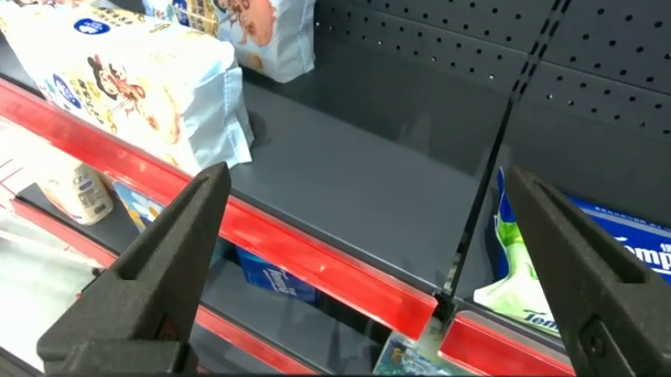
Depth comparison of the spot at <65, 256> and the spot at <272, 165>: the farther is the spot at <65, 256>.
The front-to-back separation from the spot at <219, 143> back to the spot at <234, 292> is 0.378 metres.
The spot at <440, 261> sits 0.284 metres from the camera.
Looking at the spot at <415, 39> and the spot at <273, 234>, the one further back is the spot at <415, 39>.
